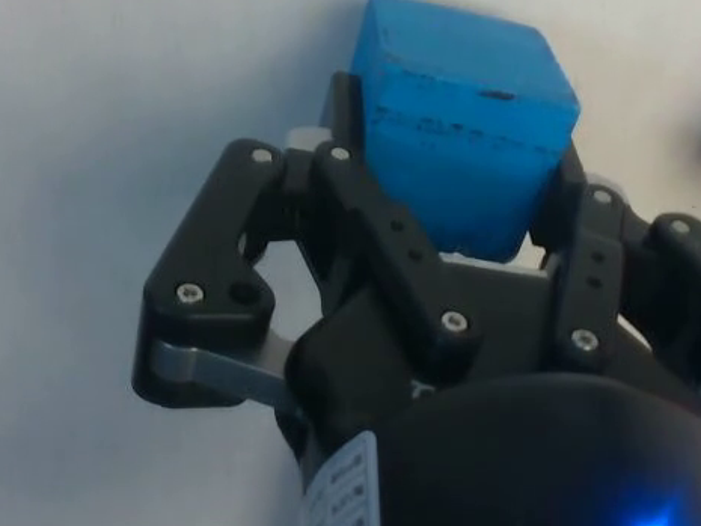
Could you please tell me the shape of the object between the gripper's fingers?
It is shaped roughly like a cube, with flat faces and slightly worn edges.
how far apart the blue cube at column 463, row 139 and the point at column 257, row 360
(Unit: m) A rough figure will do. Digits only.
0.08
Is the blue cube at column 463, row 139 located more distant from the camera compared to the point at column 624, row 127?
no
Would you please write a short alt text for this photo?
A black robotic gripper holds a blue block above a pale surface.
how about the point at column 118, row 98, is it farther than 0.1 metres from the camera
yes
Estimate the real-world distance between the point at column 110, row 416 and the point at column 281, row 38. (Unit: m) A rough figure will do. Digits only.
0.17
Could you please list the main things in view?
A black robotic gripper, a blue block and a pale surface
